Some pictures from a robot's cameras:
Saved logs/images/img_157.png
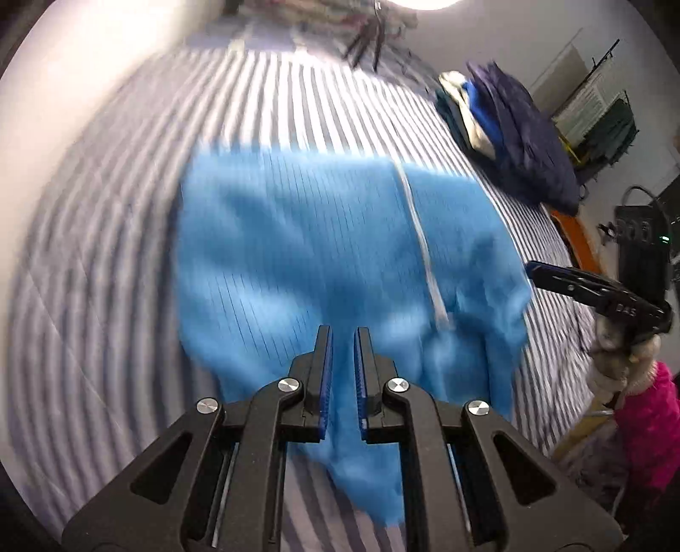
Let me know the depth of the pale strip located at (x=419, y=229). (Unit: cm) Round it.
24
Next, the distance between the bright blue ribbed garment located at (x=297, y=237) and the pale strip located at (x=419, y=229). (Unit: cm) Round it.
11
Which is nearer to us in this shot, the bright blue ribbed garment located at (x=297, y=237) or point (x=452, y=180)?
bright blue ribbed garment located at (x=297, y=237)
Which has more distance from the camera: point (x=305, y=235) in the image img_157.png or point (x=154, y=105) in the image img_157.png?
point (x=154, y=105) in the image img_157.png
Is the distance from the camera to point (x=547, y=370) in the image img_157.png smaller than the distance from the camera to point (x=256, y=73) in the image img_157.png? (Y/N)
Y.
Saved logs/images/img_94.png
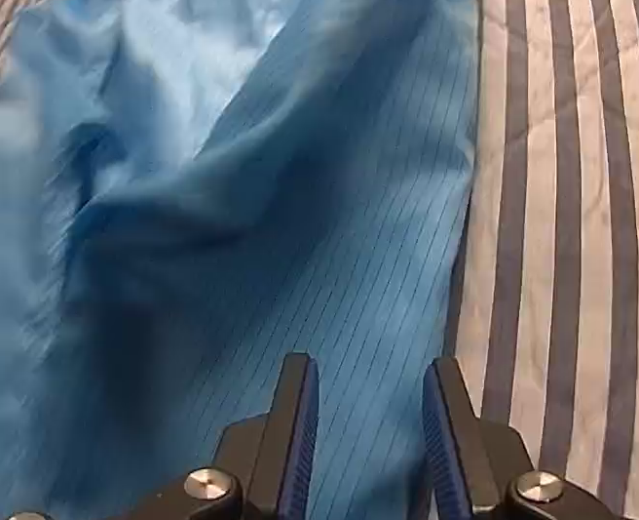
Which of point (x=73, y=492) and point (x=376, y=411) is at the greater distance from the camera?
point (x=73, y=492)
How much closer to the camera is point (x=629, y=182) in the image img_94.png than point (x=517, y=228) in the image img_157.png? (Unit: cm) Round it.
19
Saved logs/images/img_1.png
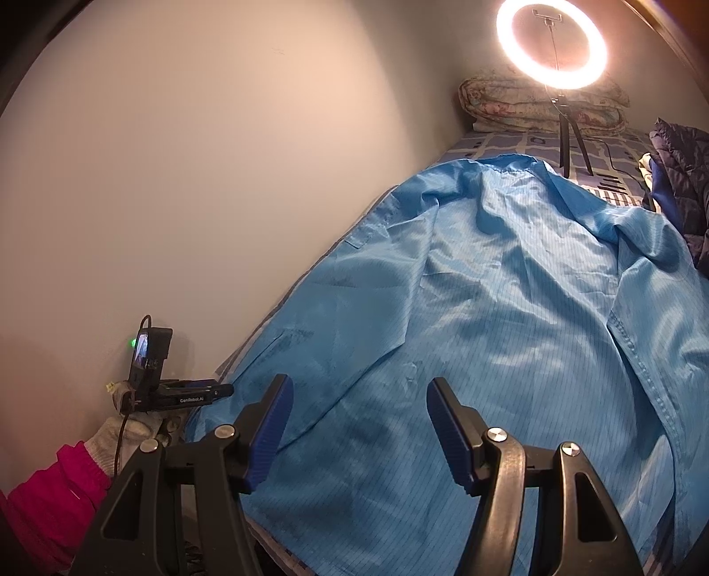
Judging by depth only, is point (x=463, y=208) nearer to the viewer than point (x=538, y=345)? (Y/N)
N.
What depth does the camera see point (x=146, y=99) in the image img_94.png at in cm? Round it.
34
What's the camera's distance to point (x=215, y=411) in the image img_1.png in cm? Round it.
36
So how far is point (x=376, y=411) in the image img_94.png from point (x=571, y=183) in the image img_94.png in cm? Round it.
13
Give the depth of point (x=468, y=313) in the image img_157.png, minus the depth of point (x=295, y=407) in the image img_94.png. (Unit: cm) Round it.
11
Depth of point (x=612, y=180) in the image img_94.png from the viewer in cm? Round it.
25
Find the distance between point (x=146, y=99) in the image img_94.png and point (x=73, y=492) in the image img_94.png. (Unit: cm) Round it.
22
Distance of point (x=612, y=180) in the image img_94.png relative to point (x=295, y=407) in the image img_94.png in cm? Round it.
21
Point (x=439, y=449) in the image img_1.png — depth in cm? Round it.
23
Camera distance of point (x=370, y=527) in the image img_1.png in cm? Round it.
20
